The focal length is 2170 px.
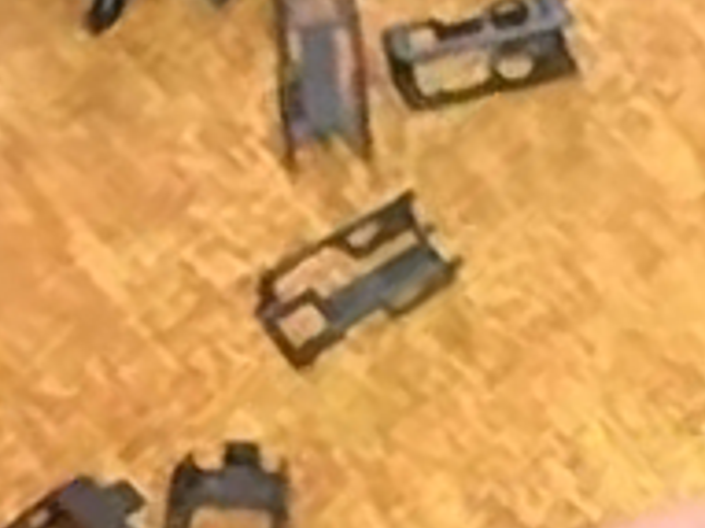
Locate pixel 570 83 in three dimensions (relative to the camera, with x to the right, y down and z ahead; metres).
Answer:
(0.047, -0.039, 0.469)

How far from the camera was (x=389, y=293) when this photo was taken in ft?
1.467

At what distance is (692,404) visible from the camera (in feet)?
1.403

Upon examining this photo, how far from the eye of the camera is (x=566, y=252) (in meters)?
0.447

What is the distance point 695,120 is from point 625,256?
3.6cm

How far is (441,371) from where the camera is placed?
0.439 metres

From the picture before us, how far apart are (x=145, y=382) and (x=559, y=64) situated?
0.112m

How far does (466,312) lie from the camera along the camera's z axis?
0.444 m

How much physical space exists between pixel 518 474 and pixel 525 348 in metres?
0.027

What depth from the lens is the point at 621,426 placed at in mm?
428

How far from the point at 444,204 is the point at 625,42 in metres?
0.056

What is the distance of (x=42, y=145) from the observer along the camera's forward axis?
1.562ft

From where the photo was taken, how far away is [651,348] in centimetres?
43.4

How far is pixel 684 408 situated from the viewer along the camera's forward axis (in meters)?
0.428

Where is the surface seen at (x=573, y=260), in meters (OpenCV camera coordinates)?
(0.045, -0.001, 0.446)

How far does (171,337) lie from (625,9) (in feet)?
0.401

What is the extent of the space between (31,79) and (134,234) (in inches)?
1.83

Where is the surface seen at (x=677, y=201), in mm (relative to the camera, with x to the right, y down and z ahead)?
(67, -13, 449)
